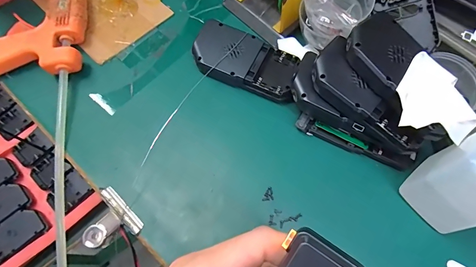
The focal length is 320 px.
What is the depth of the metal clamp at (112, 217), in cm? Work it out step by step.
Edge pixels: (83, 245), (128, 206)
Actual size ≈ 5.2 cm
Size in the image = √((128 − 83)² + (245 − 206)²) = 60 px
Depth = focal length × actual size / size in the image = 320 × 5.2 / 60 = 27.7 cm
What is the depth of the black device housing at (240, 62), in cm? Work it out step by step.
Edge pixels: (194, 41), (292, 80)
Actual size ≈ 11.1 cm
Size in the image = √((292 − 194)² + (80 − 41)²) = 105 px
Depth = focal length × actual size / size in the image = 320 × 11.1 / 105 = 33.8 cm
